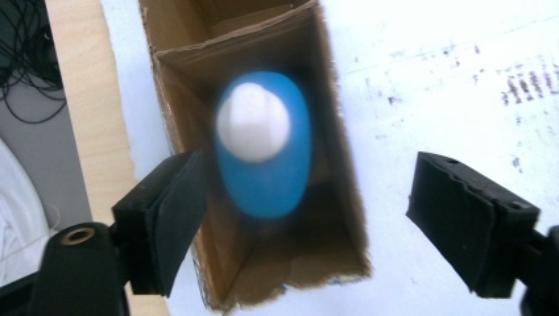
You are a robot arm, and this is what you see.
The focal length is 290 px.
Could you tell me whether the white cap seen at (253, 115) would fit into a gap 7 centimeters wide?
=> Yep
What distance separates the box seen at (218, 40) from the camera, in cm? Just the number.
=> 16.1
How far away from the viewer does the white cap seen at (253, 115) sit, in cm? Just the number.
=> 12.1
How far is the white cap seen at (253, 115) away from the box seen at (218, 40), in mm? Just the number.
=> 67
